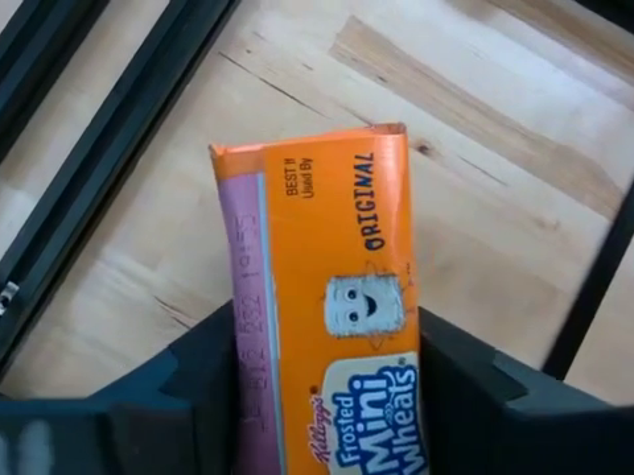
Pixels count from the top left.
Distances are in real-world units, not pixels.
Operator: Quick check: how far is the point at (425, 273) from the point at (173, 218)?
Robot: 12.4cm.
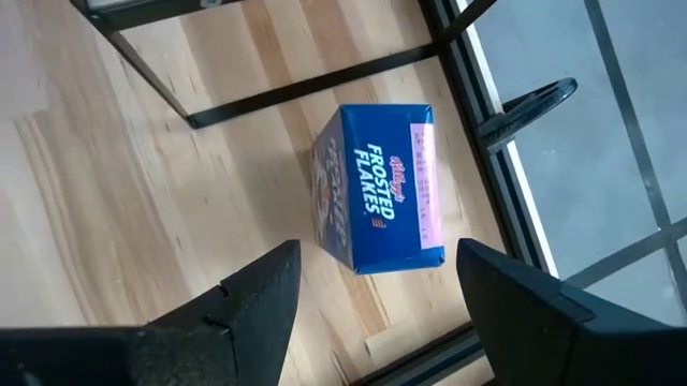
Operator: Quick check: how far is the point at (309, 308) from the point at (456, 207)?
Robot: 14.5cm.
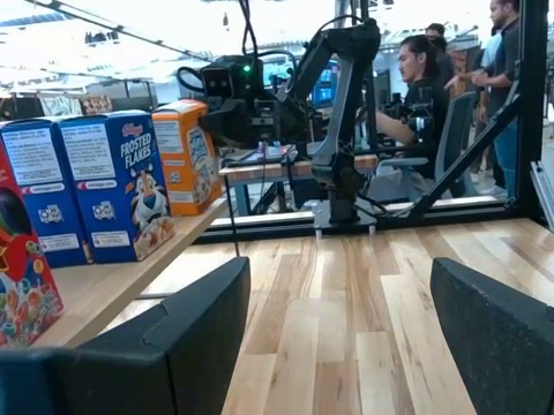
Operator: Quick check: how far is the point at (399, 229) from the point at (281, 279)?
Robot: 28.7cm.
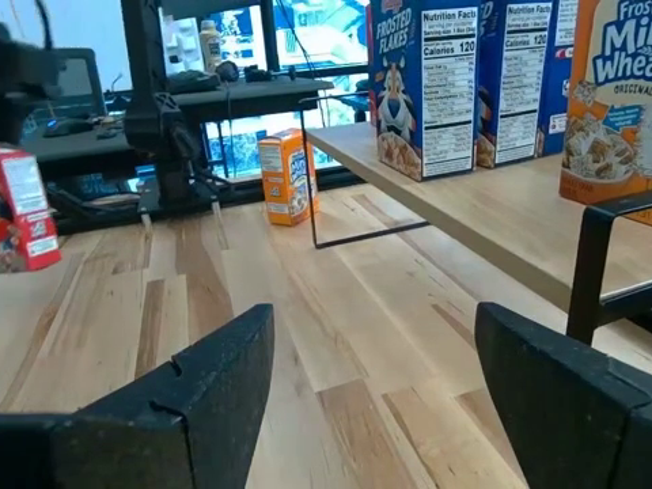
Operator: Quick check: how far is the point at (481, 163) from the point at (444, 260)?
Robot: 21.4cm.
